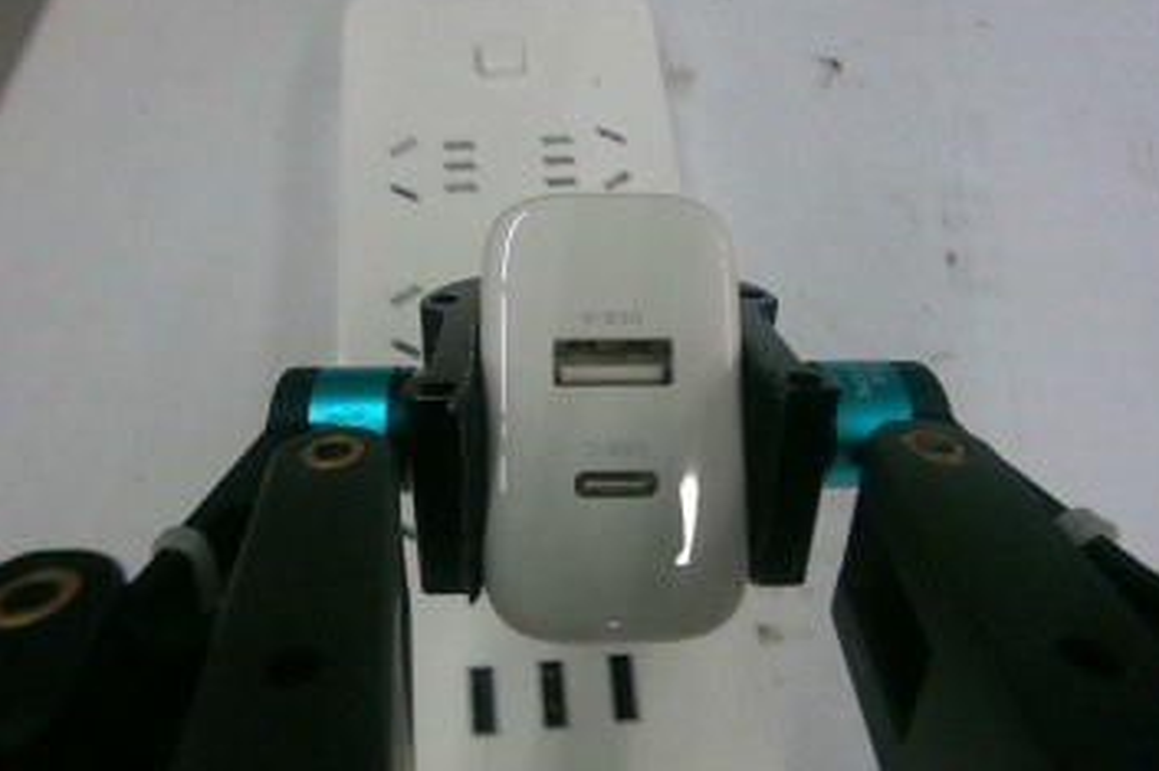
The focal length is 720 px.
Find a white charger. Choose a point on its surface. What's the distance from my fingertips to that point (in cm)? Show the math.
Where the fingertips would meet: at (591, 417), depth: about 11.2 cm
White charger: at (609, 280), depth: about 9.6 cm
Forward = object depth - fingertip depth = 9.6 - 11.2 = -1.6 cm
Right of the fingertips: about 0.1 cm
Down from the fingertips: about -1.9 cm
Distance = sqrt(forward^2 + right^2 + down^2) = sqrt((-1.6)^2 + 0.1^2 + (-1.9)^2) = 2.5 cm
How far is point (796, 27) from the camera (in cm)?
23.8
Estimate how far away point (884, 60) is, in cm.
23.4
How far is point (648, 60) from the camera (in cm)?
19.3
